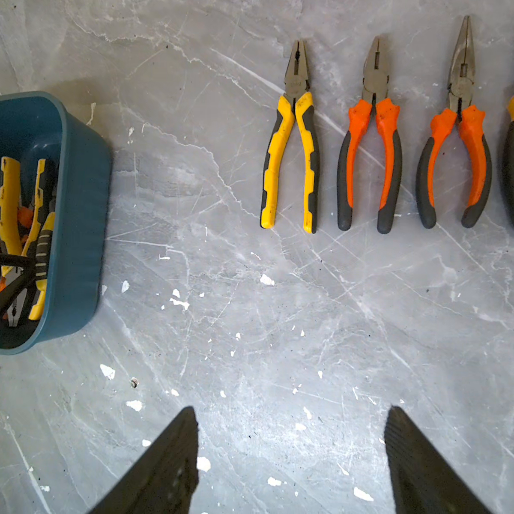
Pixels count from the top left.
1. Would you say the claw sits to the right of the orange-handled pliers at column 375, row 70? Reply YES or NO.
NO.
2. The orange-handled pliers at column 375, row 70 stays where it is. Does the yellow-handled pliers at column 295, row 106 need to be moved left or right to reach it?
Right.
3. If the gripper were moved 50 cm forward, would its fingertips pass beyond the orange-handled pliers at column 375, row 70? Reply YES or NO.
YES.
